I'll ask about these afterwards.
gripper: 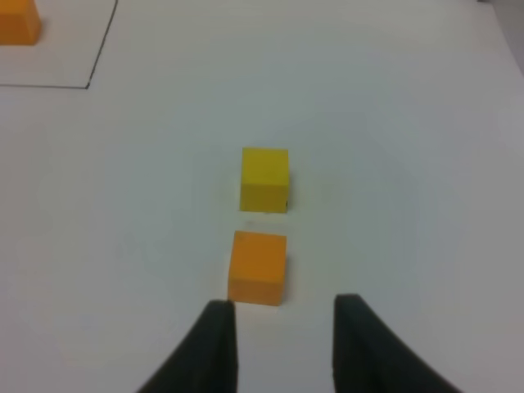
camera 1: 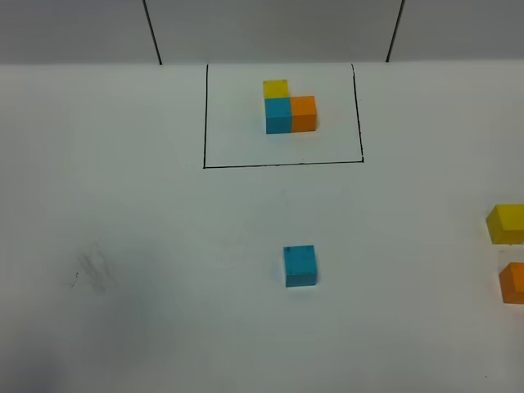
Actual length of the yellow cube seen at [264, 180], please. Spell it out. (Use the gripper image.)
six centimetres
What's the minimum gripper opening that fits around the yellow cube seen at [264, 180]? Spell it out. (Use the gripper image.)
four centimetres
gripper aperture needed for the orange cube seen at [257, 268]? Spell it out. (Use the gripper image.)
four centimetres
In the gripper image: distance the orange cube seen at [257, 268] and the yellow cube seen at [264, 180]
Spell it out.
eight centimetres
